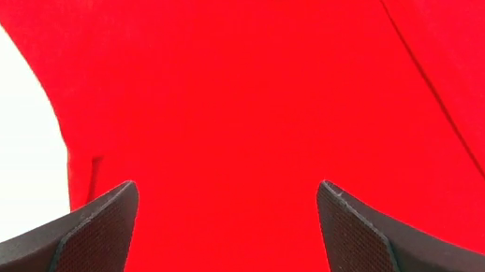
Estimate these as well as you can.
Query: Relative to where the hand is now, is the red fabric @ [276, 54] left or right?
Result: The red fabric @ [276, 54]? right.
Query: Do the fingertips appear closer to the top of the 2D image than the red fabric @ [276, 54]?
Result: No.
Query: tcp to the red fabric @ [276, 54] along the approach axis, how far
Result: 13.8 cm more.
